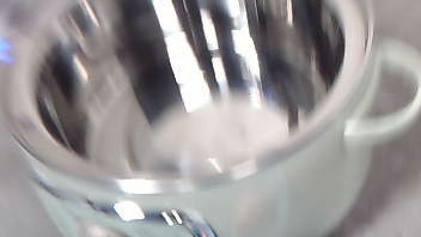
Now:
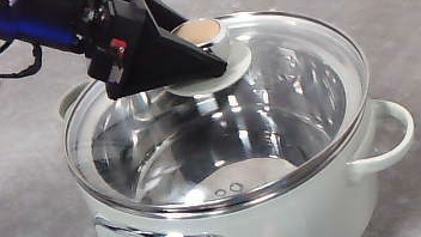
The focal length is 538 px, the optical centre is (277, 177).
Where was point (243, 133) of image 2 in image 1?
[219, 71]
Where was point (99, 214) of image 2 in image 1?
[43, 179]
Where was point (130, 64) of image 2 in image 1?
moved
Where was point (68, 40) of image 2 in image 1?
moved
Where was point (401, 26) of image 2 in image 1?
out of view
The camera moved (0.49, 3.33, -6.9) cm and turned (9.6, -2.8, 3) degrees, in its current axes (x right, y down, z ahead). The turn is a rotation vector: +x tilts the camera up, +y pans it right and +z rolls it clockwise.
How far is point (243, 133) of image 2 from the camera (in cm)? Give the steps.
Match in image 1: (219, 71)
Lens distortion: small
Corrected for the turn = (219, 71) rotated by (-9.6, 2.8, -3) degrees = (243, 165)
Shift in y = 165 - 133 = 32 px
Pixels from centre = 165 - 177 = -12 px
Depth = (focal length * move down - pixels from centre * move ahead) / shift = (538 * 3.33 - (-12) * (-6.9)) / 32 = (1791.54 - 82.8) / 32 = 1708.74 / 32 = 53.4 cm
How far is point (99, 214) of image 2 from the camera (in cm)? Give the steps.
Match in image 1: (43, 179)
Lens distortion: small
Corrected for the turn = (43, 179) rotated by (-9.6, 2.8, -3) degrees = (73, 281)
Shift in y = 281 - 214 = 67 px
Pixels from centre = 281 - 177 = 104 px
Depth = (focal length * move down - pixels from centre * move ahead) / shift = (538 * 3.33 - 104 * (-6.9)) / 67 = (1791.54 - (-717.6)) / 67 = 2509.14 / 67 = 37.4 cm
